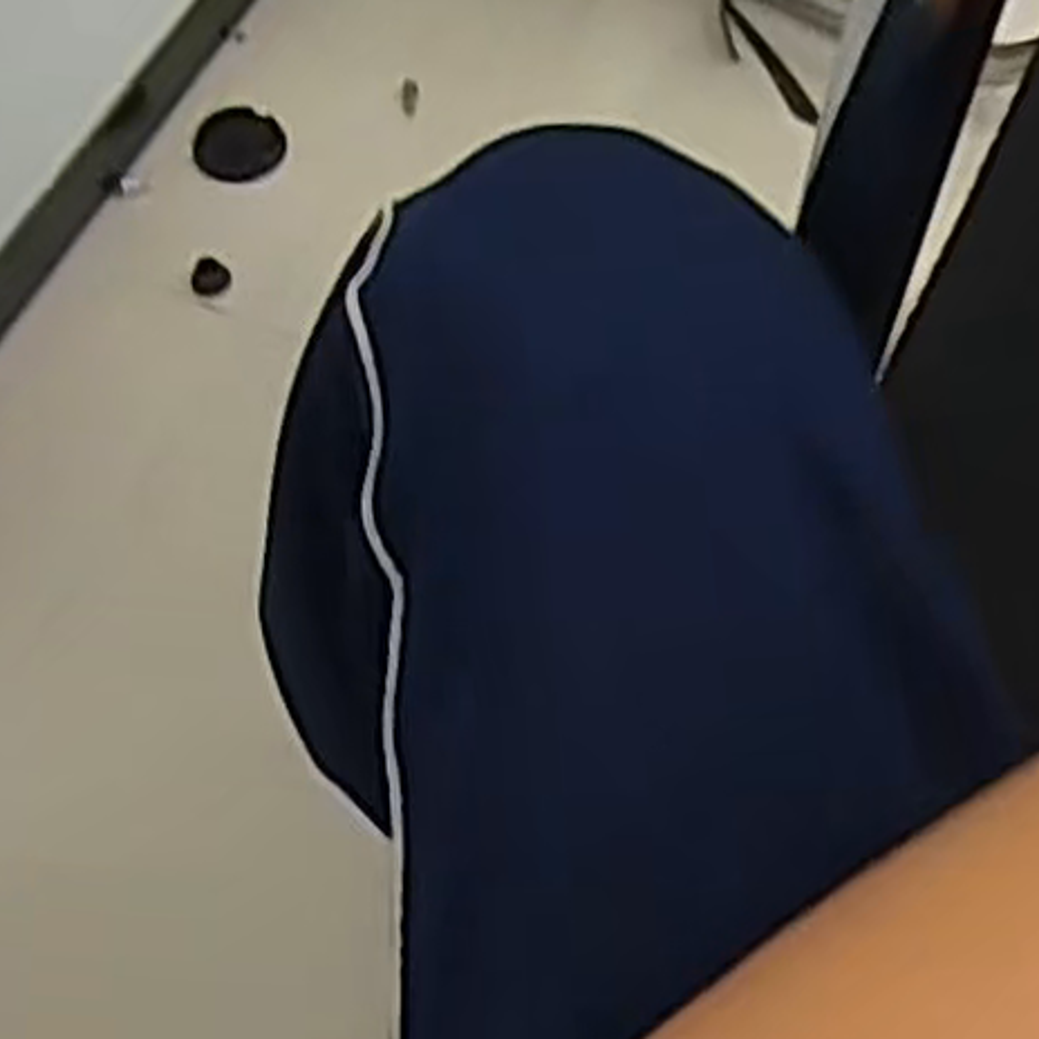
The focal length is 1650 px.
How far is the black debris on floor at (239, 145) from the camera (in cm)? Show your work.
Opposite edges: (191, 145), (287, 145)
Actual span ≈ 5.9 cm
Span in the image = 287 - 191 = 96 px
Depth = focal length · actual span / span in the image = 1650 · 5.9 / 96 = 101.4 cm
